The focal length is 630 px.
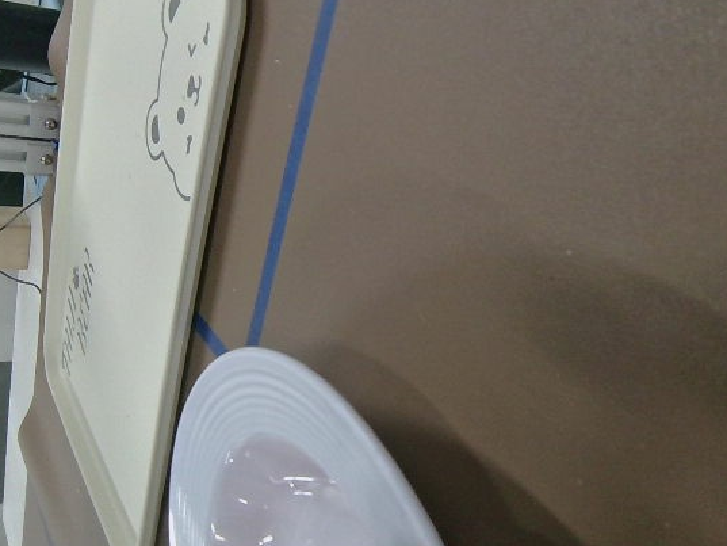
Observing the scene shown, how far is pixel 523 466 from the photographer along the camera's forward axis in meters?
0.167

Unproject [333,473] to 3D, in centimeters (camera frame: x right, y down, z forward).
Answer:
(-0.8, 5.7, 17.9)

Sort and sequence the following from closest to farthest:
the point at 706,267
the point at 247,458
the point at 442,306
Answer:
the point at 706,267
the point at 442,306
the point at 247,458

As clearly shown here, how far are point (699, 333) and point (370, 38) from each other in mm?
143

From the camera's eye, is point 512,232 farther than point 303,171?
No

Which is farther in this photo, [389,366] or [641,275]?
[389,366]

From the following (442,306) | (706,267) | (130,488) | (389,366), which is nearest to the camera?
(706,267)

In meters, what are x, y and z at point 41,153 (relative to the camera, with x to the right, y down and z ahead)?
(-0.283, -0.105, 0.552)

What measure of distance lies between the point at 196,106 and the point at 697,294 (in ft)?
0.875

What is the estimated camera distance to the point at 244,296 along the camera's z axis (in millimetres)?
293

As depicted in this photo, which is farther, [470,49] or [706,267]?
[470,49]

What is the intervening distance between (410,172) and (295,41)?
92 mm

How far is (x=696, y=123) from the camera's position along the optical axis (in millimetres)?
129

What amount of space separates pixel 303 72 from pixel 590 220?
0.143m

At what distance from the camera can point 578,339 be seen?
6.03 inches

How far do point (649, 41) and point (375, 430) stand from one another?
14.5 centimetres

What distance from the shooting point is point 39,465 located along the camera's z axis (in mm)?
656

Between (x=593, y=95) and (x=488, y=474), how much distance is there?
10.5 cm

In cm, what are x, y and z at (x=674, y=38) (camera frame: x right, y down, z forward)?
(6.7, -5.0, 13.2)

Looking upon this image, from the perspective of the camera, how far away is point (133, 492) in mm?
422

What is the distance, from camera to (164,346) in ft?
1.213

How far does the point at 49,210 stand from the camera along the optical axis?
587 mm

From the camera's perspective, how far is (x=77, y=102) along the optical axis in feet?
1.633
